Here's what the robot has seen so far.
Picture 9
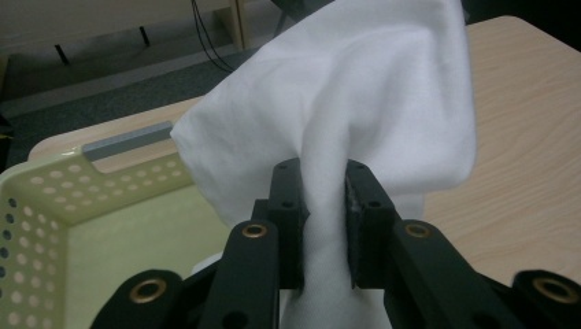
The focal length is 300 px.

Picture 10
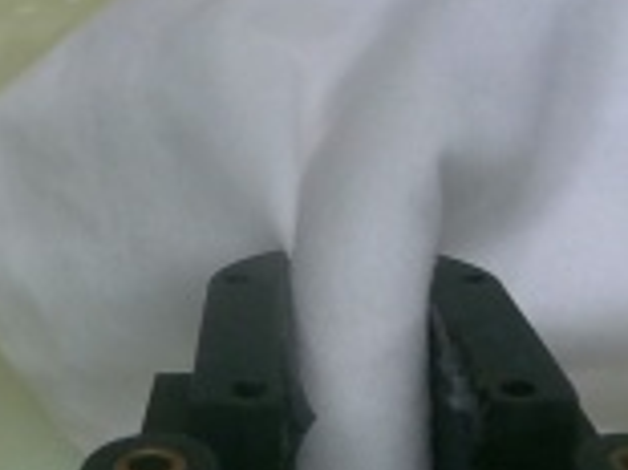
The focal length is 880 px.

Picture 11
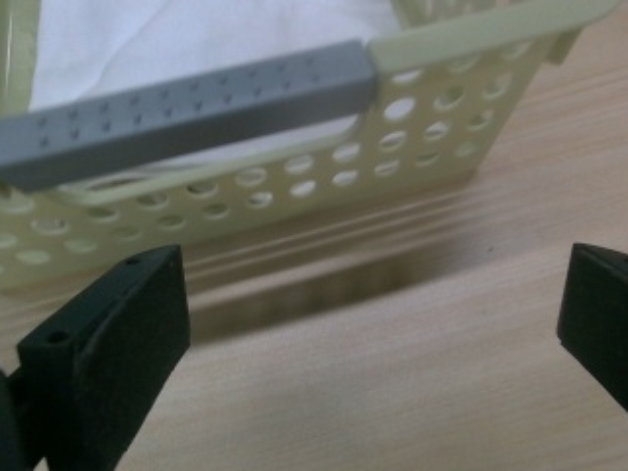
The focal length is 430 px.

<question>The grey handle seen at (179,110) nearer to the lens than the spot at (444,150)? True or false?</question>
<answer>True.</answer>
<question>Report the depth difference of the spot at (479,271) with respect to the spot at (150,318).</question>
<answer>About 76 millimeters.</answer>
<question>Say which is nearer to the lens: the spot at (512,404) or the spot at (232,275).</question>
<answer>The spot at (512,404).</answer>
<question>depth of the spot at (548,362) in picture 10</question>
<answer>About 80 millimeters.</answer>
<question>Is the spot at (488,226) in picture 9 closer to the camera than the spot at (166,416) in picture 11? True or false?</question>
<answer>False.</answer>
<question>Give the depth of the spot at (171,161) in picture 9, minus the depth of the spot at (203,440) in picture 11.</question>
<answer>164 millimeters.</answer>
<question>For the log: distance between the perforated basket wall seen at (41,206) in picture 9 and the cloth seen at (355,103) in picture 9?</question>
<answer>About 308 millimeters.</answer>
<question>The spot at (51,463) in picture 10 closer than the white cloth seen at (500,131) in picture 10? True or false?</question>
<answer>False.</answer>
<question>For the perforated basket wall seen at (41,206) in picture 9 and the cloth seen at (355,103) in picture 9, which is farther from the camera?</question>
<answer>The perforated basket wall.</answer>
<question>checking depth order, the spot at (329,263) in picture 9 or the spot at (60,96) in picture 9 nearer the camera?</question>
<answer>The spot at (329,263) in picture 9.</answer>
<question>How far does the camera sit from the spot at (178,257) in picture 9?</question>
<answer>About 285 millimeters.</answer>
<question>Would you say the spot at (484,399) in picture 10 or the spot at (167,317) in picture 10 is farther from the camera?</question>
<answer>The spot at (167,317) in picture 10.</answer>
